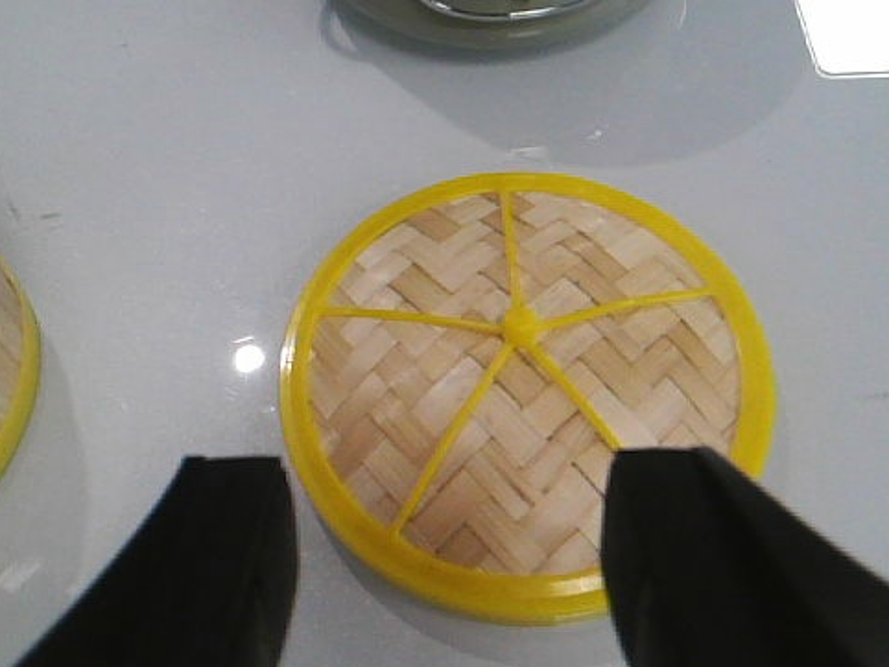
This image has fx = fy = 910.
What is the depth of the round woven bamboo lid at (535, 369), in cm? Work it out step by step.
Real span ≈ 21.7 cm
Endpoints: (345, 541), (687, 232)
Apparent span = sqrt((687 - 345)^2 + (541 - 232)^2) = 461 px
Distance from the camera = focal length * real span / apparent span = 910 * 21.7 / 461 = 42.8 cm
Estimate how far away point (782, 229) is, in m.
0.465
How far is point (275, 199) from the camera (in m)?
0.499
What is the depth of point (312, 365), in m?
0.416
